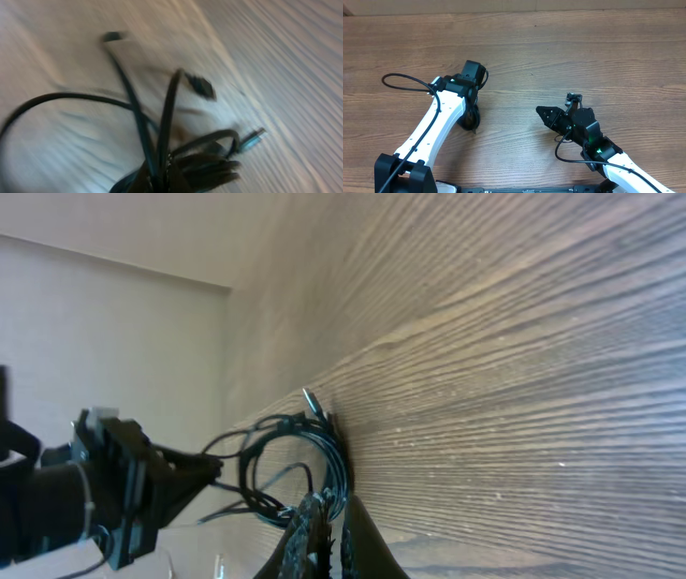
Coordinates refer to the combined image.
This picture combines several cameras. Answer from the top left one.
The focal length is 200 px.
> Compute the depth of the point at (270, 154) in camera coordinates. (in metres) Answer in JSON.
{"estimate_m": 0.203}
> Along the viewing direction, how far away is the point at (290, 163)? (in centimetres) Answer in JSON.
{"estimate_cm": 20.3}
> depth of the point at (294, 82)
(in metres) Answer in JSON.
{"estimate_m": 0.205}
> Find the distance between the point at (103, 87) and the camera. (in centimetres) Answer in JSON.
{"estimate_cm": 20.9}
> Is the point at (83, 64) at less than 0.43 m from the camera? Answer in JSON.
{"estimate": true}
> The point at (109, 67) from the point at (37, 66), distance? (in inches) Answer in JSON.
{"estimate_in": 3.2}
